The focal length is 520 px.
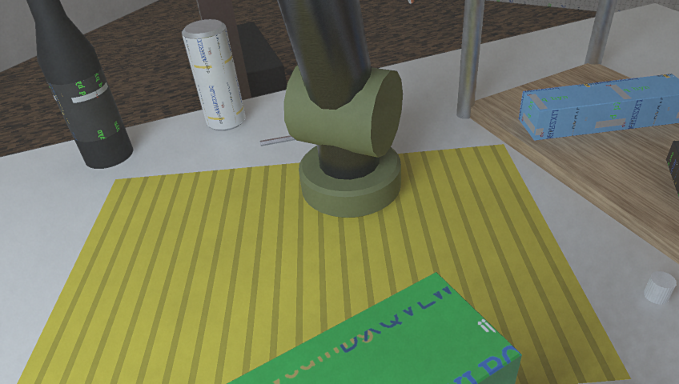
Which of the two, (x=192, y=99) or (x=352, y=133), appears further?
(x=192, y=99)

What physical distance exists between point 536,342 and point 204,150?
1.462 ft

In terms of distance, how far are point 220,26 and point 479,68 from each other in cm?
38.5

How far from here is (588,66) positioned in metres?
0.719

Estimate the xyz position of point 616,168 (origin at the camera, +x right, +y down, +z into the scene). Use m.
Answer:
(0.288, -0.025, 0.539)

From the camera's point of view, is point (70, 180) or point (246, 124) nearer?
point (70, 180)

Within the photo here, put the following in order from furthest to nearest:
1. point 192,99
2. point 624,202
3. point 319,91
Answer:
point 192,99, point 624,202, point 319,91

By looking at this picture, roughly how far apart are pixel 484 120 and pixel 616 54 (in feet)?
0.970

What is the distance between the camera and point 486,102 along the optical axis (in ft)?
2.183

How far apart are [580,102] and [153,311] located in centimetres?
49.1

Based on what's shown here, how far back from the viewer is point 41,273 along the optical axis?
50.6 cm

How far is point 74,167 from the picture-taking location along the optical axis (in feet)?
2.127

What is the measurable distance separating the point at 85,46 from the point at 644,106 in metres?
0.622

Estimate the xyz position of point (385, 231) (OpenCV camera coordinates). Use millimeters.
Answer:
(46, 39, 514)

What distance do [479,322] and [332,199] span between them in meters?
0.299

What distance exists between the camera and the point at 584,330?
408mm

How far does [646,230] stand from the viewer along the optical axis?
0.474 metres

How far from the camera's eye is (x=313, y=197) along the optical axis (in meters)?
0.532

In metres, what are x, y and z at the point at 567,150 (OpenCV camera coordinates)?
(0.251, -0.046, 0.571)

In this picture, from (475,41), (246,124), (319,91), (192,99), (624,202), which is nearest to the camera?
(319,91)

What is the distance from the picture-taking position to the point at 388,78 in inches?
18.69

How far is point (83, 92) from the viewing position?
0.581 metres

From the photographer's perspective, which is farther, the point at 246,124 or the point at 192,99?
the point at 192,99
